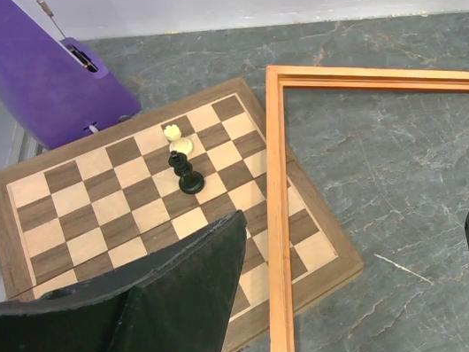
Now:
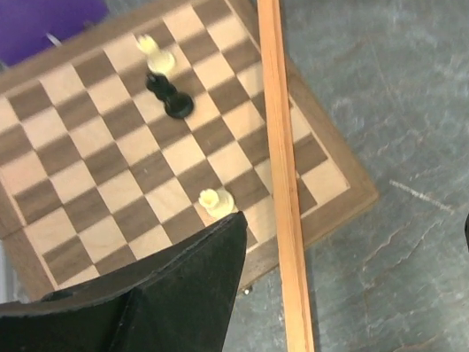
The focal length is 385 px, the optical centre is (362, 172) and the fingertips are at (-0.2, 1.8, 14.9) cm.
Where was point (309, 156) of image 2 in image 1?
[303, 228]
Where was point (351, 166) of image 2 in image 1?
[340, 238]
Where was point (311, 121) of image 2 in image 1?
[305, 198]
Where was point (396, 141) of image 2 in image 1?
[380, 219]
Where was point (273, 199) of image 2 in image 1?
[268, 264]
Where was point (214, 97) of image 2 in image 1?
[223, 176]
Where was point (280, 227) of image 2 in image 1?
[273, 289]
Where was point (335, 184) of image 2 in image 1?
[325, 253]
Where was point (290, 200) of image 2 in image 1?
[283, 265]
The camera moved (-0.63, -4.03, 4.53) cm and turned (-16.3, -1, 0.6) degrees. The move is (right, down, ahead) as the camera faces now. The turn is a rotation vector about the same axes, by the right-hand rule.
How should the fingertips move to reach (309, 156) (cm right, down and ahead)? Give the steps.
In image 1: (303, 228)
Lens distortion: small
Corrected for the turn = (303, 228) rotated by (16.3, 1, -0.6) degrees = (310, 118)
Disparity in y = 118 - 156 = -38 px
Pixels from centre = 118 - 172 = -54 px
Depth = (focal length · move down - pixels from centre · move ahead) / disparity = (385 · (-4.03) - (-54) · 4.53) / (-38) = (-1551.55 - (-244.62)) / (-38) = -1306.93 / (-38) = 34.4 cm
Right of the camera = (x - centre x) · depth / focal length = (309 - 362) · 34.4 / 385 = -4.7 cm
Down from the camera = (y - centre y) · depth / focal length = (156 - 172) · 34.4 / 385 = -1.4 cm
Offset = (right, down, depth) - fingertips = (-4.7, -1.4, 34.4) - (-0.2, 1.8, 14.9) = (-4.5, -3.2, 19.5) cm
Between the fingers? no
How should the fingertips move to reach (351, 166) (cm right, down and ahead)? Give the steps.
In image 1: (340, 238)
Lens distortion: small
Corrected for the turn = (340, 238) rotated by (16.3, 1, -0.6) degrees = (347, 128)
Disparity in y = 128 - 166 = -38 px
Pixels from centre = 128 - 172 = -44 px
Depth = (focal length · move down - pixels from centre · move ahead) / disparity = (385 · (-4.03) - (-44) · 4.53) / (-38) = (-1551.55 - (-199.32)) / (-38) = -1352.23 / (-38) = 35.6 cm
Right of the camera = (x - centre x) · depth / focal length = (351 - 362) · 35.6 / 385 = -1.0 cm
Down from the camera = (y - centre y) · depth / focal length = (166 - 172) · 35.6 / 385 = -0.6 cm
Offset = (right, down, depth) - fingertips = (-1.0, -0.6, 35.6) - (-0.2, 1.8, 14.9) = (-0.8, -2.4, 20.7) cm
Between the fingers? no
